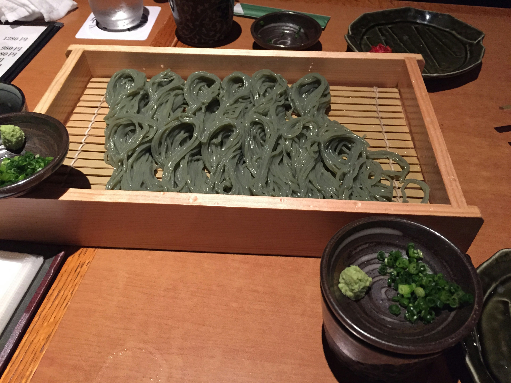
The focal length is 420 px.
(1) Looking at this photo, what's the depth of the green soba noodle? Measure in cm.
Solution: 36.3
(2) How long is the bamboo mat, measured along its longest visible side? Measure in cm.
Solution: 31.3
(3) If you measured the dark green dish at (421, 38) with a tape, what would you get along its longest side? Measure in cm.
Solution: 15.8
